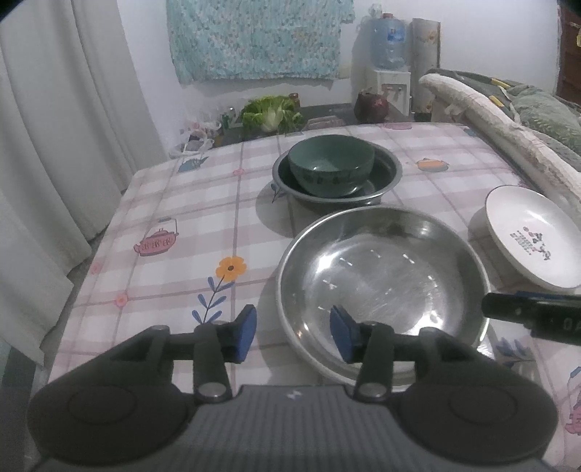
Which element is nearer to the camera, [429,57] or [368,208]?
[368,208]

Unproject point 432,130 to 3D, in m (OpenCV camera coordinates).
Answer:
(0.308, -0.256, 0.503)

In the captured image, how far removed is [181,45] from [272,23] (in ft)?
2.263

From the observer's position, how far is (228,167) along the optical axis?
46.7 centimetres

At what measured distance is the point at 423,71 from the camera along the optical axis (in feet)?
5.062

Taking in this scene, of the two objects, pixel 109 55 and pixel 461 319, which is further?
pixel 109 55

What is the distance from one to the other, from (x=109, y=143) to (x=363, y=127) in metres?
1.527

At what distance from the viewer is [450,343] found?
76 millimetres

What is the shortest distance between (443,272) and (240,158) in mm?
399

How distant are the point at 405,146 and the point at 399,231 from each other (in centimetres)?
26.1

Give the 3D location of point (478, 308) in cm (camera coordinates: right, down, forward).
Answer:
(16.1, 5.4, 19.1)

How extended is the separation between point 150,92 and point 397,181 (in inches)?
67.20

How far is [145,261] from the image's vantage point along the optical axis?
0.327m

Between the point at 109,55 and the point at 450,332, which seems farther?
the point at 109,55

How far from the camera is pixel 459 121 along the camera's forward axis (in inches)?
22.76

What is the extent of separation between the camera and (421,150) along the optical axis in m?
0.442

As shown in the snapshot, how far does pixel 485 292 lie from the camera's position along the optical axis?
194mm

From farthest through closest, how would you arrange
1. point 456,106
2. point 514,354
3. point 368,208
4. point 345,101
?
point 345,101 → point 456,106 → point 368,208 → point 514,354

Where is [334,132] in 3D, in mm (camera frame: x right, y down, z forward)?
(84, -233, 516)

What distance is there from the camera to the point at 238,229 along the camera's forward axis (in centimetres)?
34.6

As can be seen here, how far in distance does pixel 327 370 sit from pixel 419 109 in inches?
87.04

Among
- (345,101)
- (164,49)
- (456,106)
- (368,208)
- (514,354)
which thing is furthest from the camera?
(345,101)

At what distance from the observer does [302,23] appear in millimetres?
1447
